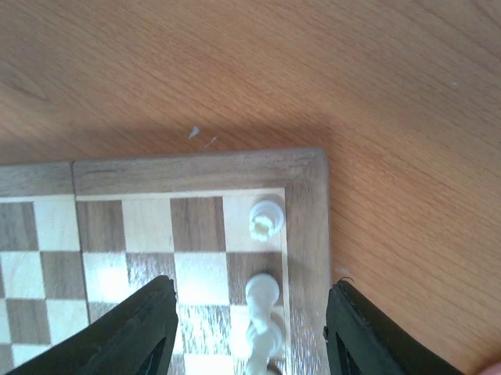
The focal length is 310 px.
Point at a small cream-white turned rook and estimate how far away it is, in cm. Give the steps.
Pixel: (267, 216)
Edge pixels: (266, 200), (266, 241)
Span in the image = 241 - 200 = 41 px
Physical span ≈ 2.1 cm
Depth = focal length × physical span / span in the image = 310 × 2.1 / 41 = 15.9 cm
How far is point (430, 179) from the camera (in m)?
0.17
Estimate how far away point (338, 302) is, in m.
0.08
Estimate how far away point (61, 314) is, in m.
0.19
